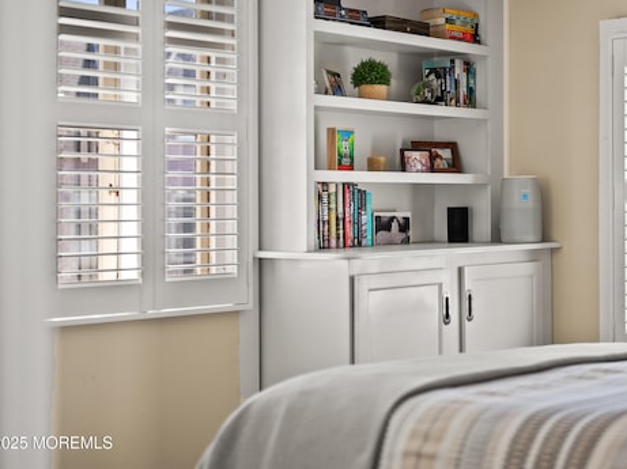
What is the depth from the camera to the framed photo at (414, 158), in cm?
530.1
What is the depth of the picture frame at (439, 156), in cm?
545.3
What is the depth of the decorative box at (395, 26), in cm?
504.3
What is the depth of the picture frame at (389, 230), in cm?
524.8
